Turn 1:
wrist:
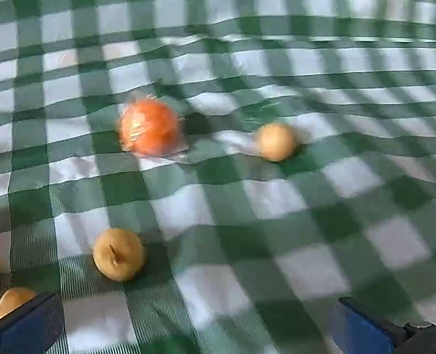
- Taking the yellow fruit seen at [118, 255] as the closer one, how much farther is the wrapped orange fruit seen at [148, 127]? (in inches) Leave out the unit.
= 2.7
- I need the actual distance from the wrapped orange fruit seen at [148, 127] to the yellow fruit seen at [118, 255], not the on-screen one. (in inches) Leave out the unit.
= 3.8
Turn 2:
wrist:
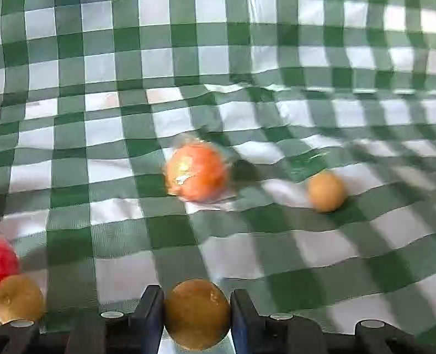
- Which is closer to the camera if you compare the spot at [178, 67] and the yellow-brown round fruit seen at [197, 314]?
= yellow-brown round fruit seen at [197, 314]
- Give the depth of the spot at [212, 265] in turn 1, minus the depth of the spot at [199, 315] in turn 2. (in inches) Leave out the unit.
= 3.3
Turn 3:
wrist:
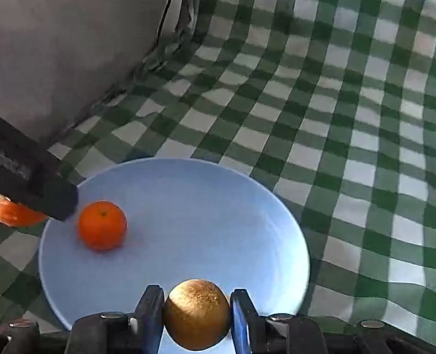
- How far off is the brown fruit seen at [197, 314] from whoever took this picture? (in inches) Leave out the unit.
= 4.7
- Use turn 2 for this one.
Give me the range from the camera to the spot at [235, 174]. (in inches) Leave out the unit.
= 11.4
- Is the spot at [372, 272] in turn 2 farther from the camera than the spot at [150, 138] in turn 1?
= no
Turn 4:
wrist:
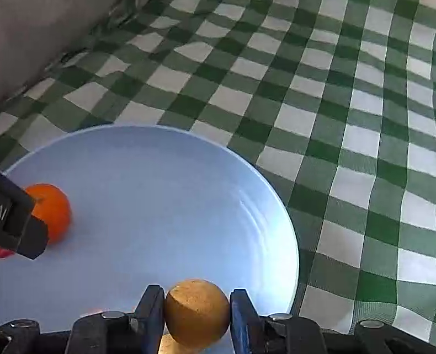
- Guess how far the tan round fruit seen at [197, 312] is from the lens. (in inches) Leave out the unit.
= 4.8
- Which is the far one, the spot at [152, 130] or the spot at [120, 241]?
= spot at [152, 130]
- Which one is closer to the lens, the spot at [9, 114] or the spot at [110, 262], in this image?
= spot at [110, 262]
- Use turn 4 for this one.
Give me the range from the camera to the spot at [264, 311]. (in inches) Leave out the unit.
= 8.4
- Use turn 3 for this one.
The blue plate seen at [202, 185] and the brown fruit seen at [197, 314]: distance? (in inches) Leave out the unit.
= 9.4
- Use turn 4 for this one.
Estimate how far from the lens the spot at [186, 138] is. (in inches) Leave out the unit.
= 11.4
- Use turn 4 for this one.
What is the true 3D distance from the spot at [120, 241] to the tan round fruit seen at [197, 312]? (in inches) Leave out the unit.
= 5.4
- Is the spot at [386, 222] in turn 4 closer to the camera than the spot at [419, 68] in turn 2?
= yes
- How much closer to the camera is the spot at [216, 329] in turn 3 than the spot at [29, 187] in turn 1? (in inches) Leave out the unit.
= 4.7
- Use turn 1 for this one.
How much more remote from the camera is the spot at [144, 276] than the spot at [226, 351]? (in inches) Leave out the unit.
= 1.2
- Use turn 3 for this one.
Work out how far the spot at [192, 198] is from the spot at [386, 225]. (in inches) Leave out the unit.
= 7.2
